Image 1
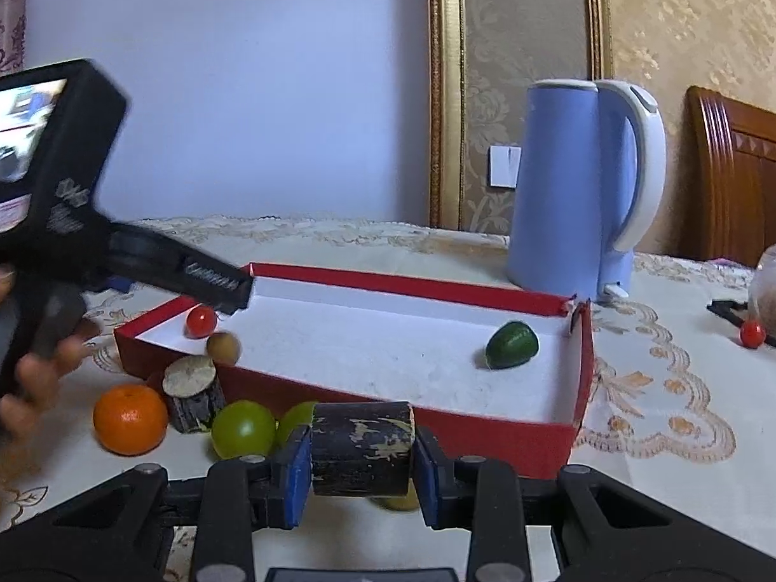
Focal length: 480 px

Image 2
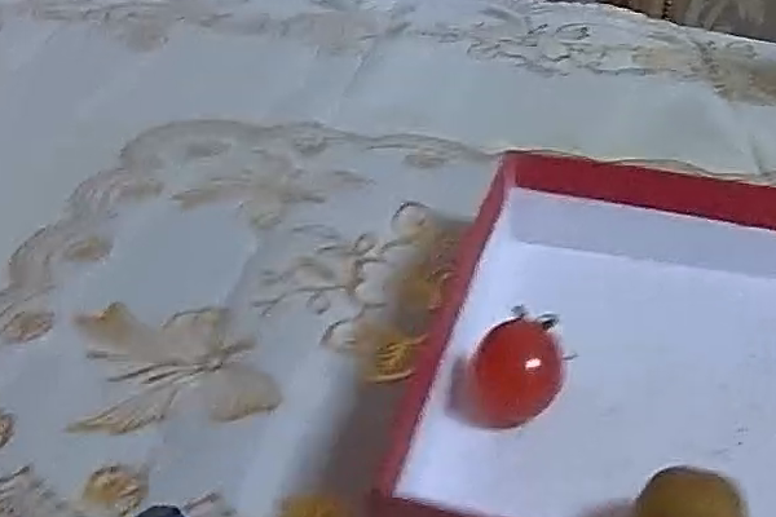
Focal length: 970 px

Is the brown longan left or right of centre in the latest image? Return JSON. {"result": "right"}
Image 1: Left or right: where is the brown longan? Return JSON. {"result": "left"}
